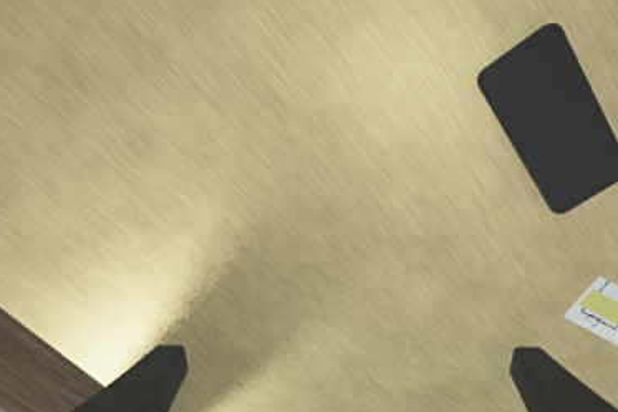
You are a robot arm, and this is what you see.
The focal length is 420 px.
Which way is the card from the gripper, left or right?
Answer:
Right
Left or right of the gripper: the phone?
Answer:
Right
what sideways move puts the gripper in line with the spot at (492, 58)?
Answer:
0.112 meters to the right
